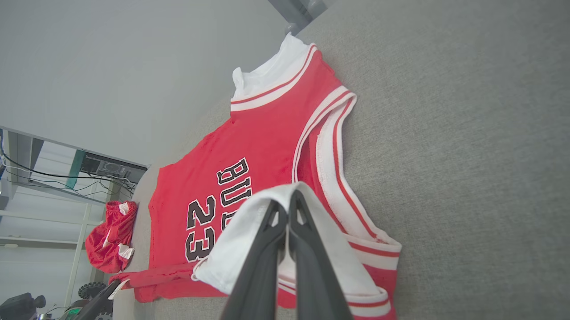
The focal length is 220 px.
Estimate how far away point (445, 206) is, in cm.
13.1
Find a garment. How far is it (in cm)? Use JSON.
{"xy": [107, 242], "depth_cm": 50.7}
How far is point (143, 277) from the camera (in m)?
0.338
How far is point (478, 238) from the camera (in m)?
0.118
